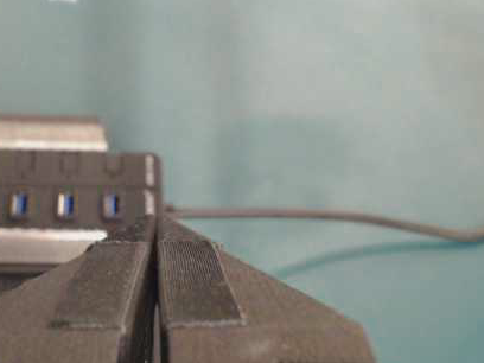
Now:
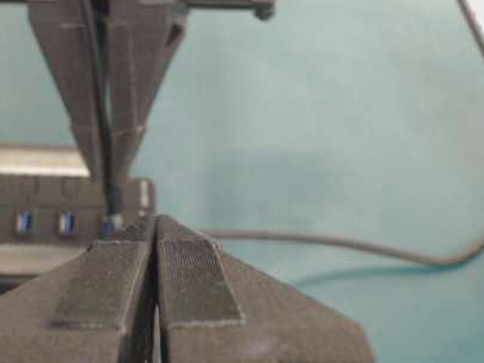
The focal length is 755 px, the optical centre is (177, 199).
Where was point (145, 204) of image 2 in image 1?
[150, 183]
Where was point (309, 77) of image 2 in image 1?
[325, 35]
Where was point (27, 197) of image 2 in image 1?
[23, 175]
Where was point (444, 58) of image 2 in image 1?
[469, 13]
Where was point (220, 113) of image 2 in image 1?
[229, 75]
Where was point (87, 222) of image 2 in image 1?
[87, 203]
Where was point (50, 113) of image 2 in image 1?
[48, 77]
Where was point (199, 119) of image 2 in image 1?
[208, 82]
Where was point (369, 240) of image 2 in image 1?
[389, 213]
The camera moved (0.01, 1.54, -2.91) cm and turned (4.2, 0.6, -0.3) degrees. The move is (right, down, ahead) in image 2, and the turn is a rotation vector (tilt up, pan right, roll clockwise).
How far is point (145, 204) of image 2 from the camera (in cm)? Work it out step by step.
Match in image 1: (150, 183)
Lens distortion: small
Without the rotation = (150, 183) rotated by (-4.2, -0.6, 0.3) degrees = (142, 238)
Disparity in y = 238 − 204 = 34 px
Pixels from centre = 238 − 199 = 39 px
Depth = (focal length × move down − pixels from centre × move ahead) ÷ disparity = (755 × 1.54 − 39 × (-2.91)) ÷ 34 = (1162.7 − (-113.49)) ÷ 34 = 1276.19 ÷ 34 = 37.5 cm
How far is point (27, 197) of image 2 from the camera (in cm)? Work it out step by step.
Match in image 1: (23, 175)
Lens distortion: small
Without the rotation = (23, 175) rotated by (-4.2, -0.6, 0.3) degrees = (15, 230)
Disparity in y = 230 − 197 = 33 px
Pixels from centre = 230 − 199 = 31 px
Depth = (focal length × move down − pixels from centre × move ahead) ÷ disparity = (755 × 1.54 − 31 × (-2.91)) ÷ 33 = (1162.7 − (-90.21)) ÷ 33 = 1252.91 ÷ 33 = 38.0 cm
